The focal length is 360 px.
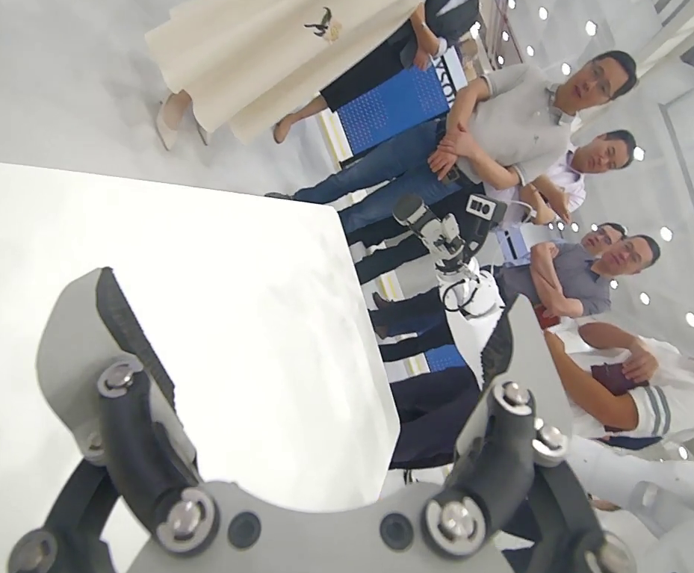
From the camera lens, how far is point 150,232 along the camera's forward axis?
341 mm

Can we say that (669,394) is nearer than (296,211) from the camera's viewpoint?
No

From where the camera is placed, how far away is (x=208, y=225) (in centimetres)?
43.1

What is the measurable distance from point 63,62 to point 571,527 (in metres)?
1.456

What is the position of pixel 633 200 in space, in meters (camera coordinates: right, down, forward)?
(3.735, -1.119, 4.684)

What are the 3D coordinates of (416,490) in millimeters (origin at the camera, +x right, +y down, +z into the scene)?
(13, 37, 65)

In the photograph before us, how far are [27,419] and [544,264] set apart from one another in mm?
1788

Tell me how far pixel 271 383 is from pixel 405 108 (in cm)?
320.0

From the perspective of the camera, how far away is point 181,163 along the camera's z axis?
1344 mm

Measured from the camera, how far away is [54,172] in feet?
0.859

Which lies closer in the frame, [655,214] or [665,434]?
[665,434]

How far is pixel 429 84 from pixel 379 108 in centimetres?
45.9

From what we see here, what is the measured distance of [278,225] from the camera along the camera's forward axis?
0.604m

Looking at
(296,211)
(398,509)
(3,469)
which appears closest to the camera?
(398,509)

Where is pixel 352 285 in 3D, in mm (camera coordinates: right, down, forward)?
(12, -2, 871)

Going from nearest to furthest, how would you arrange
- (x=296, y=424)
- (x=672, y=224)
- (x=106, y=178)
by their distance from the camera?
(x=106, y=178)
(x=296, y=424)
(x=672, y=224)

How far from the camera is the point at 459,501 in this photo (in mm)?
62

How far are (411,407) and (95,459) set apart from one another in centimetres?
124.9

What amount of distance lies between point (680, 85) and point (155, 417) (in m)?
5.444

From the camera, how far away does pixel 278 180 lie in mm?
2112

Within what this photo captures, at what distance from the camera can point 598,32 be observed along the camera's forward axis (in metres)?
4.280

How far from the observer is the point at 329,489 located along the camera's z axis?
1.736 ft
